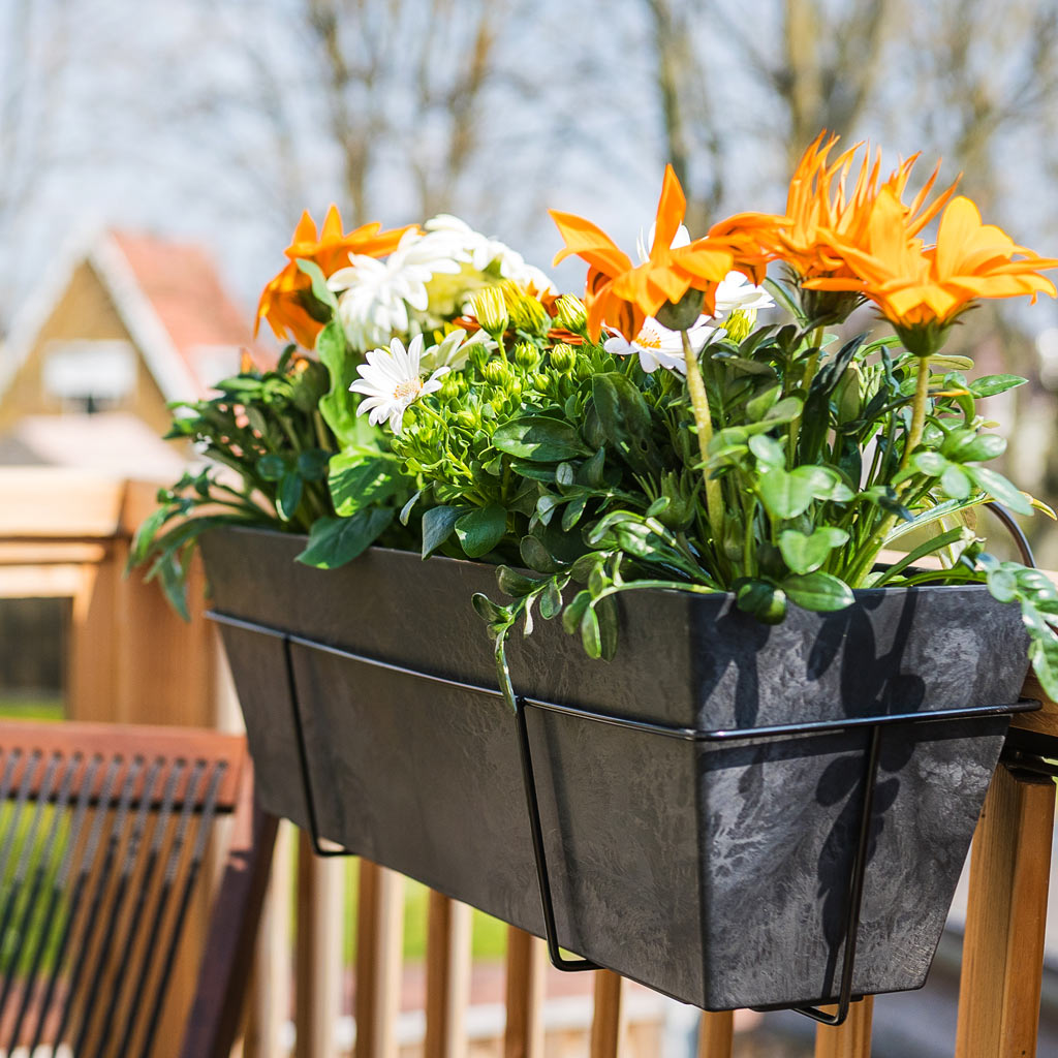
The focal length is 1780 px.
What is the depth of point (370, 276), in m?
1.047
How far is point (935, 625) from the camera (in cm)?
80.5
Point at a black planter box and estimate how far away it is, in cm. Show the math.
Position in the image: (628, 796)
Opposite edges: (235, 675), (971, 828)
Size in pixels = √((971 − 235)² + (828 − 675)²) = 752 px
Real size ≈ 35.8 cm
Depth = focal length × real size / size in pixels = 1780 × 35.8 / 752 = 84.7 cm
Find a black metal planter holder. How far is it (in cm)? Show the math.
Position in the image: (633, 725)
Opposite edges: (215, 618), (1033, 707)
Size in pixels = √((1033 − 215)² + (707 − 618)²) = 823 px
Real size ≈ 38.6 cm
Depth = focal length × real size / size in pixels = 1780 × 38.6 / 823 = 83.5 cm
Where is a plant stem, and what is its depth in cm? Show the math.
Position in the image: (703, 436)
Opposite edges: (684, 331), (719, 543)
Size in pixels = √((719 − 684)² + (543 − 331)²) = 215 px
Real size ≈ 9.7 cm
Depth = focal length × real size / size in pixels = 1780 × 9.7 / 215 = 80.3 cm
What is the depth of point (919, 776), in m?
0.832
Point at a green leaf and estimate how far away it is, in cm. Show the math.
Position in the image: (340, 387)
Opposite edges: (329, 322), (351, 446)
Size in pixels = √((351 − 329)² + (446 − 322)²) = 126 px
Real size ≈ 7.5 cm
Depth = focal length × real size / size in pixels = 1780 × 7.5 / 126 = 106.0 cm
